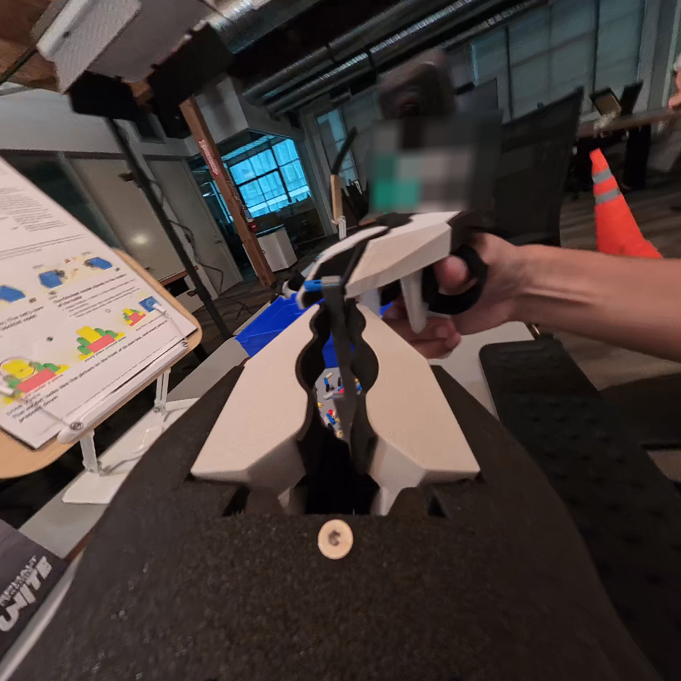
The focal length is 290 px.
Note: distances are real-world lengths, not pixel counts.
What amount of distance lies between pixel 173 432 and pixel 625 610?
0.262 m

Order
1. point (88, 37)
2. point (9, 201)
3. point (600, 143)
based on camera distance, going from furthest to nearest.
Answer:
point (600, 143) > point (88, 37) > point (9, 201)

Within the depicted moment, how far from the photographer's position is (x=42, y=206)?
0.465 m

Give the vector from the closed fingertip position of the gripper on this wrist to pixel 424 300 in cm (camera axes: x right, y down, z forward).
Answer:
(4.6, -0.8, 0.3)

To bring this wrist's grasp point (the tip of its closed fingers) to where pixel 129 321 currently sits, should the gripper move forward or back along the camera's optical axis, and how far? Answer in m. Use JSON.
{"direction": "forward", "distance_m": 0.315}

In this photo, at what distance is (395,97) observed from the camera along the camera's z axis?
0.181 meters

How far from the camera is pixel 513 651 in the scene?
0.039 meters

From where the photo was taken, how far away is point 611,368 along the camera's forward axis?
3.973 ft

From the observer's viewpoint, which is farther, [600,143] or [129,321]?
[600,143]

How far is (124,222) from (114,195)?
36.5 cm

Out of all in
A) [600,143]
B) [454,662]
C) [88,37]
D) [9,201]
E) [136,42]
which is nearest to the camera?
[454,662]

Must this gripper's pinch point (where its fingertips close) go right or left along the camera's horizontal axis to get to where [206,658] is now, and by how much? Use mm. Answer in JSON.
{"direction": "left", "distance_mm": 18}

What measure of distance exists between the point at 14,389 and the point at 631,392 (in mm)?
710

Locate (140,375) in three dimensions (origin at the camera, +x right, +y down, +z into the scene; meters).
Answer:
(-0.296, 0.052, 0.424)

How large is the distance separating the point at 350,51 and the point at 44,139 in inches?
170.70

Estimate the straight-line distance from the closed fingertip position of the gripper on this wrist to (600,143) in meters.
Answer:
5.171

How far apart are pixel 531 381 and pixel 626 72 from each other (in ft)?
25.208

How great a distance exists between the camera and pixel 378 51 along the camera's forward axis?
461.3 cm

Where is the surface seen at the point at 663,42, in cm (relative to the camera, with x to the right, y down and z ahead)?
(483.6, -445.9, 427.4)

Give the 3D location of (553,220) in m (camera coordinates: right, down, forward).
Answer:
(0.700, -0.395, 0.940)

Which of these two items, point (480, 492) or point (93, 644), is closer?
point (93, 644)

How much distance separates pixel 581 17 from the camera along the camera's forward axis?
182.37 inches

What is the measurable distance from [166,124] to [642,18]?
7.750 meters

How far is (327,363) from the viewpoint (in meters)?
0.537

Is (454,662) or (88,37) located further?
(88,37)

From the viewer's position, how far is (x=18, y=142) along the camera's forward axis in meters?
3.061

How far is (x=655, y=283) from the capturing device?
21.3 cm
